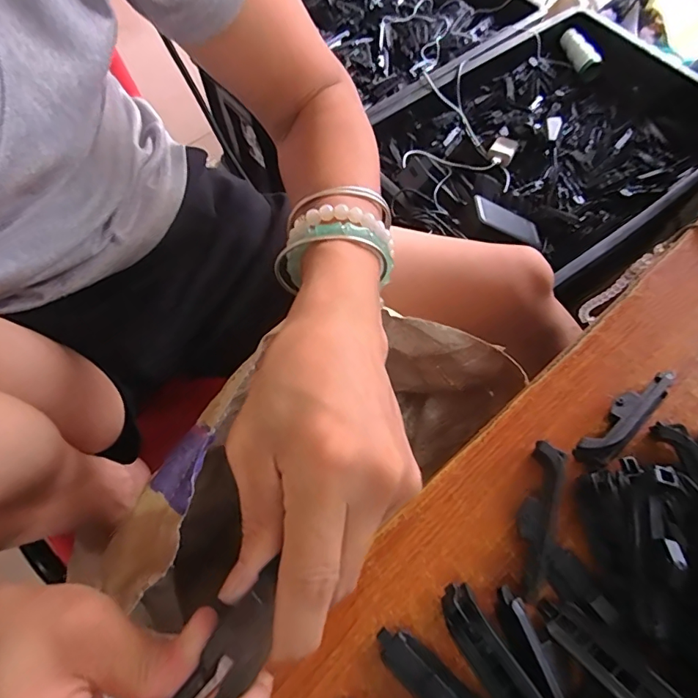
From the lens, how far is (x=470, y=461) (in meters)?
0.250

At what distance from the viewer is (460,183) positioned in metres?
0.772

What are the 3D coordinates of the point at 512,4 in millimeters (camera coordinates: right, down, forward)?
(323, -680, 914)

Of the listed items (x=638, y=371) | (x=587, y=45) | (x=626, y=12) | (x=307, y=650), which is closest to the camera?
(x=307, y=650)

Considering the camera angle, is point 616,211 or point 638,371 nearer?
point 638,371

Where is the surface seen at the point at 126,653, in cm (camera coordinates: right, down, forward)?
(-7.3, 10.0, 15.2)

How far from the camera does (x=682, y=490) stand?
0.231 metres

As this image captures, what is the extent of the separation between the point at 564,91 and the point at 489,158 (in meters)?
0.243

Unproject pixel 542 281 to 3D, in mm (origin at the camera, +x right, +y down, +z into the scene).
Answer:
(181, -63, 434)

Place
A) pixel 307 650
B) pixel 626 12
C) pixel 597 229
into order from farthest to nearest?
1. pixel 626 12
2. pixel 597 229
3. pixel 307 650

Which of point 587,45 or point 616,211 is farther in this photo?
point 587,45

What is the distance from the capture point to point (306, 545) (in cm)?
14.1

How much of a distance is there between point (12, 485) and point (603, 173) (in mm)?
888

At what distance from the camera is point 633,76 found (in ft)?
2.830

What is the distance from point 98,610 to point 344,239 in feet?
0.585

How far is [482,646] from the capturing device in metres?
0.205

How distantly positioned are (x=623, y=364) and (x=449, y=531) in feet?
0.478

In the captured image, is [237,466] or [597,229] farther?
[597,229]

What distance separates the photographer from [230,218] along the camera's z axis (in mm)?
401

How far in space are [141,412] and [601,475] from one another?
34.2cm

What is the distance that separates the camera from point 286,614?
0.144 metres

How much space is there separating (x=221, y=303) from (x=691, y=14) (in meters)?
1.395

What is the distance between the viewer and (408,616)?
221 mm
